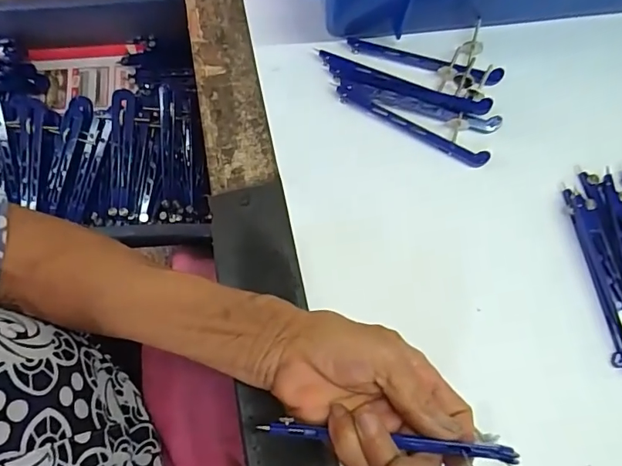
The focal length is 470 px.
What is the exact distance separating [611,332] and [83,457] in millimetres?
331

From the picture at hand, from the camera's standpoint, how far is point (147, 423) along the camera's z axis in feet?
1.054

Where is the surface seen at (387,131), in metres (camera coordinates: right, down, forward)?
(0.056, -0.075, 0.345)

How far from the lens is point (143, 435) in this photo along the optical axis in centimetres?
31.7

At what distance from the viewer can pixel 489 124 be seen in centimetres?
34.4

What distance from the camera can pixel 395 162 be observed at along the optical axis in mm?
341

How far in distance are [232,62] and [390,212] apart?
17.0cm

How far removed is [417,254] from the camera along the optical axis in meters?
0.333

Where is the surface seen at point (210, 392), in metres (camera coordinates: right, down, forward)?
(-0.074, 0.117, 0.340)

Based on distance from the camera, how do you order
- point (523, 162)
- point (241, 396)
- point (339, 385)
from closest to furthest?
point (339, 385)
point (241, 396)
point (523, 162)

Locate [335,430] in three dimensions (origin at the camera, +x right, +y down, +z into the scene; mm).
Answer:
(12, 98, 231)

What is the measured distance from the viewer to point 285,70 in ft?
1.174

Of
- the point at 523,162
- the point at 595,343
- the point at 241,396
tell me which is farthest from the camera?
the point at 523,162

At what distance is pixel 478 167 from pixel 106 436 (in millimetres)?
301

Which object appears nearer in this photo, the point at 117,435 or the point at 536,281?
the point at 117,435

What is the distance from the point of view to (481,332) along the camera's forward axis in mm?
318

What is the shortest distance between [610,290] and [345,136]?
209 millimetres

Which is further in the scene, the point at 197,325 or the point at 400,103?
the point at 400,103

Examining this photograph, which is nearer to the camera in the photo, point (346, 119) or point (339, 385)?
point (339, 385)

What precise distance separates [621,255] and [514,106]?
130 millimetres

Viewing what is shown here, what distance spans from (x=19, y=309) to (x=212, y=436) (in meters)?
0.154

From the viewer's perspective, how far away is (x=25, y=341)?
0.251 m

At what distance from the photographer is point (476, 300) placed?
1.056ft
